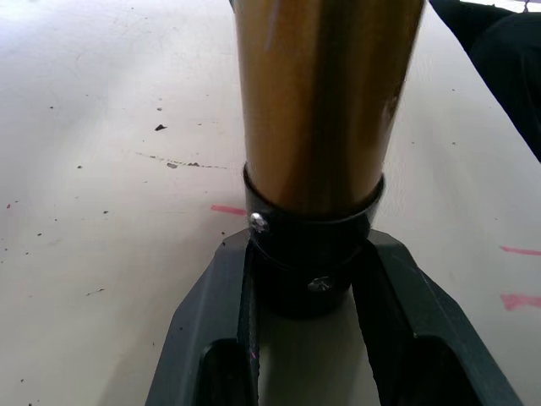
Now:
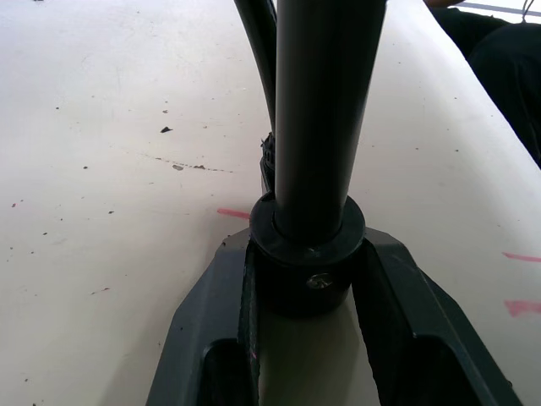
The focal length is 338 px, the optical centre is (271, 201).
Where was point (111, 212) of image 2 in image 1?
[105, 212]
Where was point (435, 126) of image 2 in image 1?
[432, 119]
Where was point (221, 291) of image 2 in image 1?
on the gripper
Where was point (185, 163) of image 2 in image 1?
[179, 161]
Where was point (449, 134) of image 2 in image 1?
[446, 126]
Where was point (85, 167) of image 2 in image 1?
[79, 167]
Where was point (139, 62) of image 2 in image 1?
[132, 58]
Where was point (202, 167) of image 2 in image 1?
[196, 164]
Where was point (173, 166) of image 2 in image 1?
[167, 164]
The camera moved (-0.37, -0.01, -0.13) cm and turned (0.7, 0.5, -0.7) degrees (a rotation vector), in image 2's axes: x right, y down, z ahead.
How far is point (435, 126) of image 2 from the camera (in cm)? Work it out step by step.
Same point in image 1: (432, 119)
Lens distortion: small
Without the rotation = (432, 119) rotated by (-0.7, -0.5, 0.7) degrees = (429, 126)
Disparity in x = 429 - 435 = -6 px, too small to triangulate
Estimated depth ~ 16.7 cm
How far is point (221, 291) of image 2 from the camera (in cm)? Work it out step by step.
Same point in image 1: it moves with the camera, so can't triangulate
Estimated depth ~ 6.5 cm
